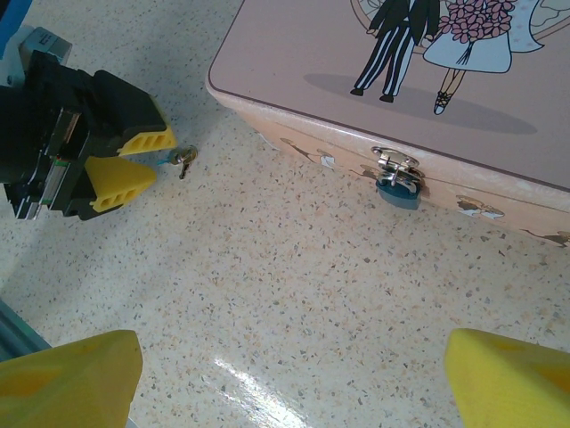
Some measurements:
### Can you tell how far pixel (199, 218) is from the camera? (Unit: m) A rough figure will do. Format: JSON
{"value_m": 0.29}

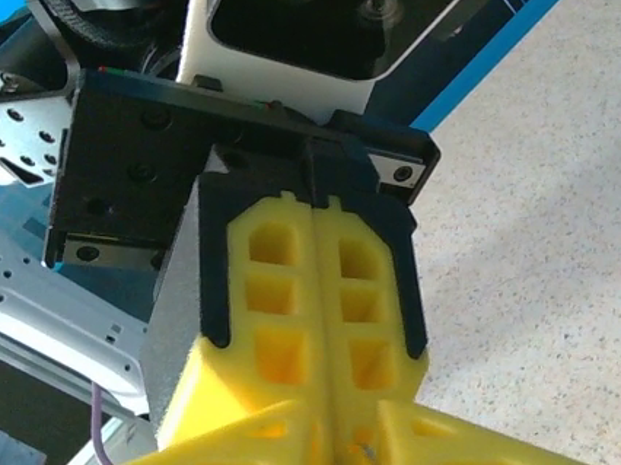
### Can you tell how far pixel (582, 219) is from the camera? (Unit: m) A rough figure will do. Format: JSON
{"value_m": 0.46}

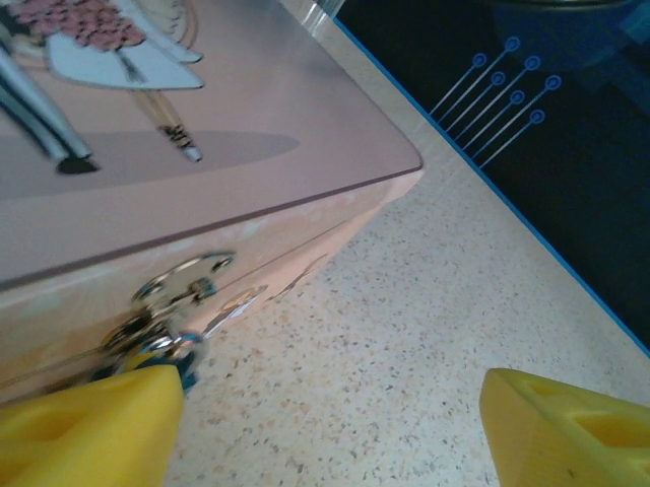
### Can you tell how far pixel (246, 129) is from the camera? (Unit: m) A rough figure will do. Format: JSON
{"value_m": 0.10}

